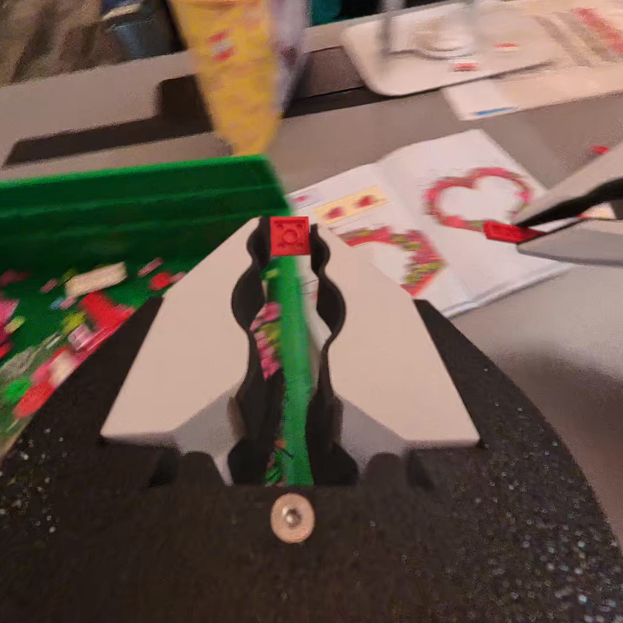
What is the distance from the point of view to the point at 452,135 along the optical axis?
1.208 feet

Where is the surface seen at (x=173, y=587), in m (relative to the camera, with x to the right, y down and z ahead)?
(-0.017, 0.032, 0.047)

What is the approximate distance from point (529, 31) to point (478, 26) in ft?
0.196

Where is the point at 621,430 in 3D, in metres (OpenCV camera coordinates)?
(0.195, 0.071, 0.259)

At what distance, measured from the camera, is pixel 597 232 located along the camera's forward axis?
14.8 cm

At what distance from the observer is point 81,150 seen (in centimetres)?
38.9

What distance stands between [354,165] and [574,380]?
0.835ft

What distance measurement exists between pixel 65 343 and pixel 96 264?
75 millimetres

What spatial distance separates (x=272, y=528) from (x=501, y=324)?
0.279 meters

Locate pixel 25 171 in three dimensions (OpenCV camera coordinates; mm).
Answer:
(-330, -162, 380)

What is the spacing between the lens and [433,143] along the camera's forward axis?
36.0 cm

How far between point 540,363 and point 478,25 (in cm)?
44.1

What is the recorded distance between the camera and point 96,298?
0.981 ft

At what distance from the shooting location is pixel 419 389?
7.6 centimetres

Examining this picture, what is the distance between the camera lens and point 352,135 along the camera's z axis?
14.91 inches

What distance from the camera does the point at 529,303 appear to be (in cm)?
29.5

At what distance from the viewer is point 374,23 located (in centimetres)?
45.8
